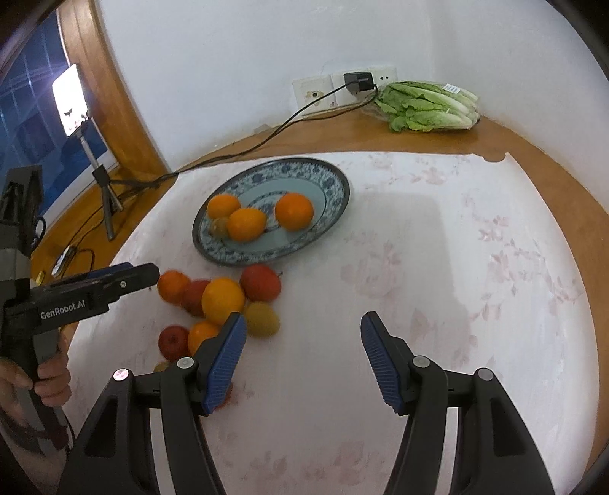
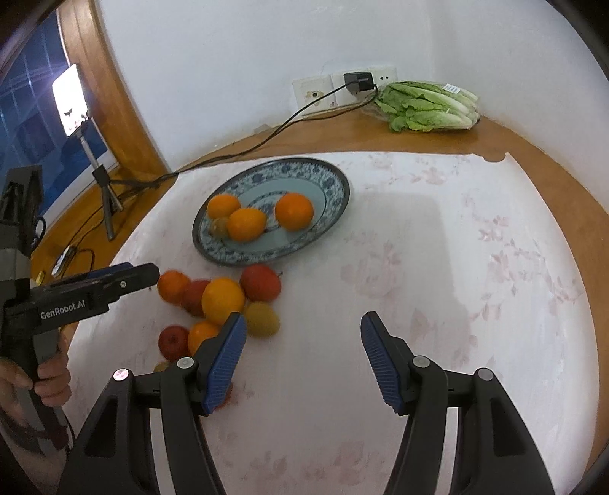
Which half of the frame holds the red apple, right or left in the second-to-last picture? Left
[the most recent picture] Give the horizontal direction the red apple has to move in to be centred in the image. Right
